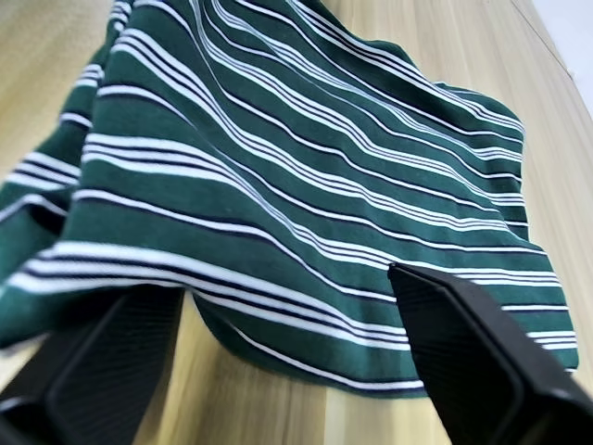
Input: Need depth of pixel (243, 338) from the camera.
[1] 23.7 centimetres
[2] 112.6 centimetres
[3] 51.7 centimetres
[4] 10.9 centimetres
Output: 4
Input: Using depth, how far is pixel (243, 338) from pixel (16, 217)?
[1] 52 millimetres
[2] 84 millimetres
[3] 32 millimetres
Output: 2
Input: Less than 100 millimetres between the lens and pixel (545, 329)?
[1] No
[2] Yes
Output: 1
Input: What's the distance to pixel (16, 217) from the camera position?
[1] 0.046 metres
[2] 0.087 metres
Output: 2
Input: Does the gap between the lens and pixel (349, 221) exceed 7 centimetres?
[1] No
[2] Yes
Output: 2
